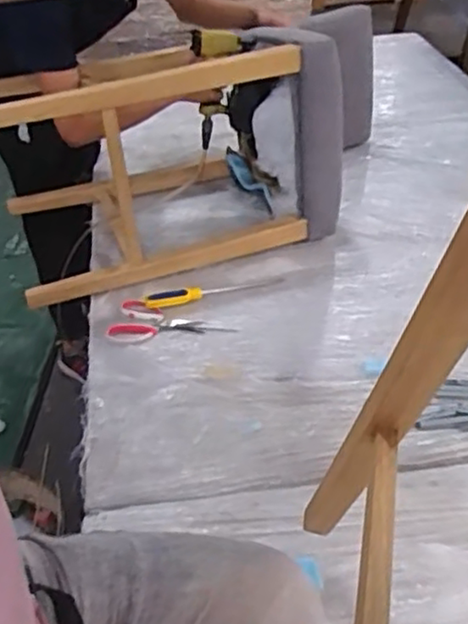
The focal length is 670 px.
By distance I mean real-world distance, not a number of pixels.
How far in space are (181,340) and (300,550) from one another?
1.567 feet

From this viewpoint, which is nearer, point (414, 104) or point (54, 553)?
point (54, 553)

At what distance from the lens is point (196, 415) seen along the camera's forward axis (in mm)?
1065

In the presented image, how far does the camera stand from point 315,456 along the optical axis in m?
0.999

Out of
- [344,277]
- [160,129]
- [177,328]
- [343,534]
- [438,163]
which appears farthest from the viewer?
[160,129]

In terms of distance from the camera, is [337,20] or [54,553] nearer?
[54,553]

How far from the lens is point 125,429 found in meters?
1.054

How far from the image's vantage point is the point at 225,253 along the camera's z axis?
1415 mm

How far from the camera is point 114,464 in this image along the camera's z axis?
1007mm

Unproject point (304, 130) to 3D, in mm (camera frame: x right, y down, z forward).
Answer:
(137, -354, 1353)

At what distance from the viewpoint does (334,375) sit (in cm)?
113.1

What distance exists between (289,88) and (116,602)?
1013 mm

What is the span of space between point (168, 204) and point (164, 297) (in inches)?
14.44

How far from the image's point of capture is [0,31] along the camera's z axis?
1412 mm

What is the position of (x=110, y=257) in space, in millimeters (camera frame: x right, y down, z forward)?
(-272, -119, 1469)

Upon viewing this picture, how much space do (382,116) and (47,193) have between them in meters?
0.966

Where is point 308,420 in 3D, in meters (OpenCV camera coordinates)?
(0.115, 0.170, 1.052)

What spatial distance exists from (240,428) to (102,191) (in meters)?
0.834

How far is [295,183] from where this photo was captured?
4.629ft

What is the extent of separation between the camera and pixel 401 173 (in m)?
1.700

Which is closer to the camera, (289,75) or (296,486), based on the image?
(296,486)

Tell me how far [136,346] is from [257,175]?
633 millimetres

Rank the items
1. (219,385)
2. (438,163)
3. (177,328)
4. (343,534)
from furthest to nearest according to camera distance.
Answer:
(438,163)
(177,328)
(219,385)
(343,534)
